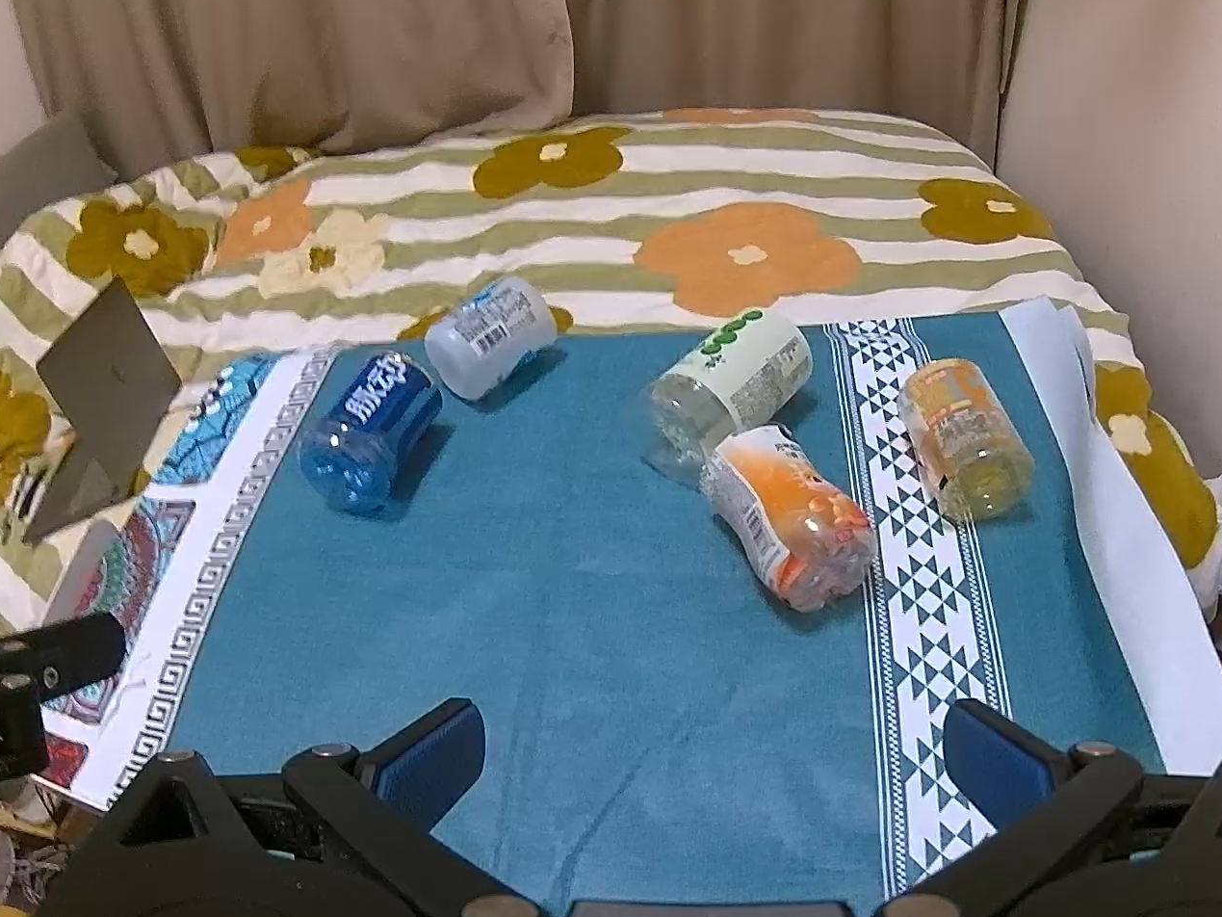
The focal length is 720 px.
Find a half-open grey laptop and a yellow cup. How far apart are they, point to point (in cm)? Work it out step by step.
Half-open grey laptop: pixel (95, 406), depth ≈ 62.5 cm
Yellow cup: pixel (965, 440), depth ≈ 36.4 cm
Difference in the image plane ≈ 88.6 cm
Depth difference = 62.5 − 36.4 = 26.1 cm
Total distance = √(difference in the image plane² + depth difference²) = √(88.6² + 26.1²) = 92.4 cm
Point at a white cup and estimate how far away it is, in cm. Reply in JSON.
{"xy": [490, 336], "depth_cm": 43.9}
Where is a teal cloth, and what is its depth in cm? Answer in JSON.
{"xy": [553, 599], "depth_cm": 37.5}
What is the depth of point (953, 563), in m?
0.381
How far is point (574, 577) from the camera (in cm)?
38.3
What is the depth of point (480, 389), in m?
0.457
